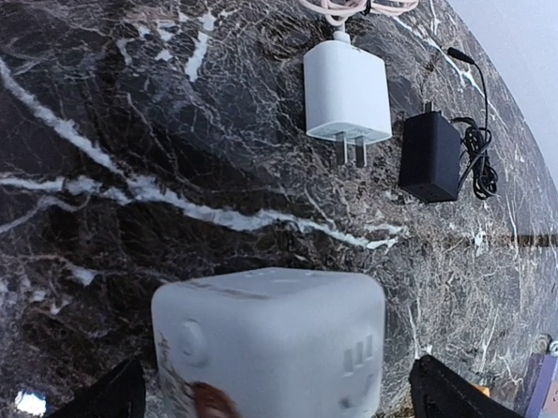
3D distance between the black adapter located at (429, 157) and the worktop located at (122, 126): 16 cm.
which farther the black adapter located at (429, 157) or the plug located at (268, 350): The black adapter.
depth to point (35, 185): 9 cm.
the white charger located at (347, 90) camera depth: 14 cm.
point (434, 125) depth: 17 cm.
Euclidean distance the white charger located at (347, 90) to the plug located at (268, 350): 11 cm.
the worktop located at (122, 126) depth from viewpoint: 11 cm.
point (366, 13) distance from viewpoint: 16 cm.
